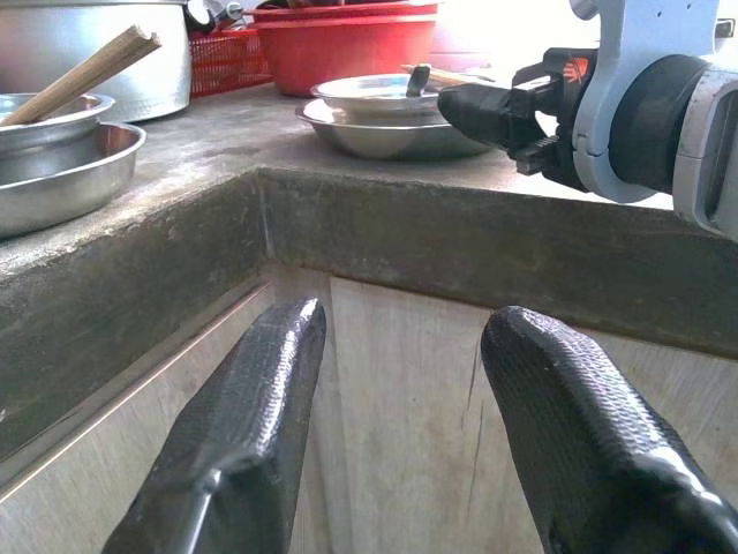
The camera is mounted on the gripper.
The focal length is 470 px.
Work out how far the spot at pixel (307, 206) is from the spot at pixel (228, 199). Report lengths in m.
0.053 metres
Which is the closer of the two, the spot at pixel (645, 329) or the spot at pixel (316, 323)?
the spot at pixel (316, 323)
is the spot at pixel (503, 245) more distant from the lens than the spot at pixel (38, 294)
yes
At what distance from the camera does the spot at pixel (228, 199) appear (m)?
0.317 metres
